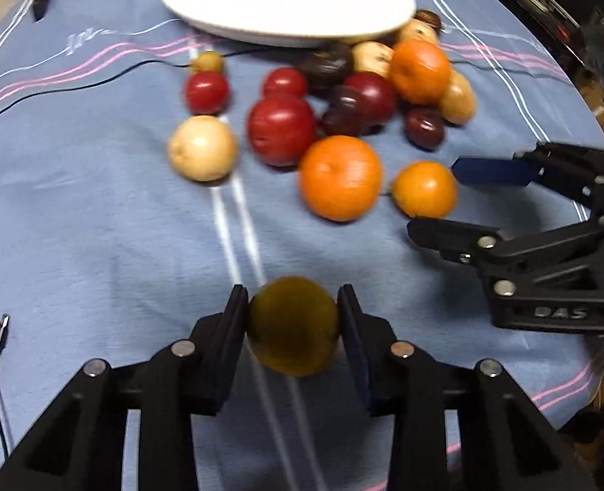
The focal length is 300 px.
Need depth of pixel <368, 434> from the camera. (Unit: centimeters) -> 13.2
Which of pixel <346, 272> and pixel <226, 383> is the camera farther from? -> pixel <346, 272>
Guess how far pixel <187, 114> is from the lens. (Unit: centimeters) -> 18.0
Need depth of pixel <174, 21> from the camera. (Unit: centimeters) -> 20.8
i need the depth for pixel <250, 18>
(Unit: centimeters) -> 21.1
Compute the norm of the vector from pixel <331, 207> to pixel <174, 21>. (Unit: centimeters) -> 23.9
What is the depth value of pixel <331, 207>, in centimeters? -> 14.9
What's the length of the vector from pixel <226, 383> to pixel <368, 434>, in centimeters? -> 9.7
